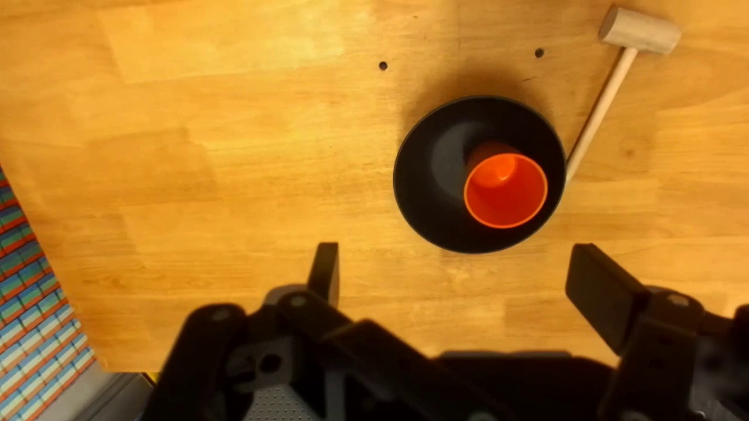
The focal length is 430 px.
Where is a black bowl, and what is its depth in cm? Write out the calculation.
Pixel: (474, 120)
Edge pixels: (394, 174), (564, 174)
Span in pixels = 564 − 394 = 170 px
Physical span ≈ 17.1 cm
Distance from the camera = focal length × physical span ÷ span in pixels = 430 × 17.1 ÷ 170 = 43.3 cm
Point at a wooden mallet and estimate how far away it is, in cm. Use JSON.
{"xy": [635, 31], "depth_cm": 39.5}
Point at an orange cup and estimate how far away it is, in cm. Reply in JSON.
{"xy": [505, 189], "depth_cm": 48.8}
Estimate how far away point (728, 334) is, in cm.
11.1
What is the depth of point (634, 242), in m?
0.521
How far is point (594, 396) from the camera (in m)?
0.084
